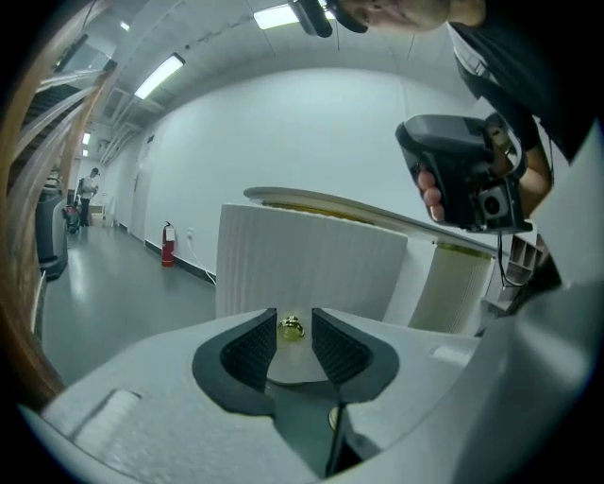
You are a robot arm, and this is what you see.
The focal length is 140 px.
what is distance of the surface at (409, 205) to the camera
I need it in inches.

30.2 in

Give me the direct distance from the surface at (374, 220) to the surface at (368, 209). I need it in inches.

1.4 in

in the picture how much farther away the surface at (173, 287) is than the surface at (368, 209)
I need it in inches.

26.6 in

